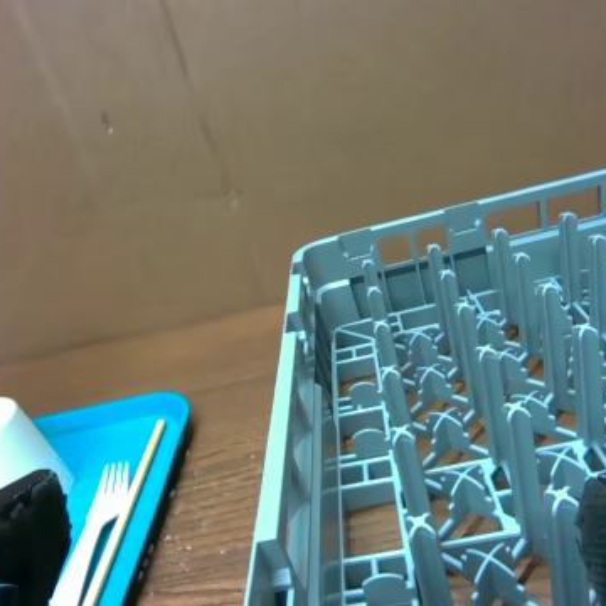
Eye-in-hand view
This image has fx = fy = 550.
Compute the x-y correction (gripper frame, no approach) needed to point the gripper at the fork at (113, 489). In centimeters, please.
16.0 centimeters left; 22.8 centimeters down
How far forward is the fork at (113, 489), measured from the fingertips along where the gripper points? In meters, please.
approx. 0.241 meters
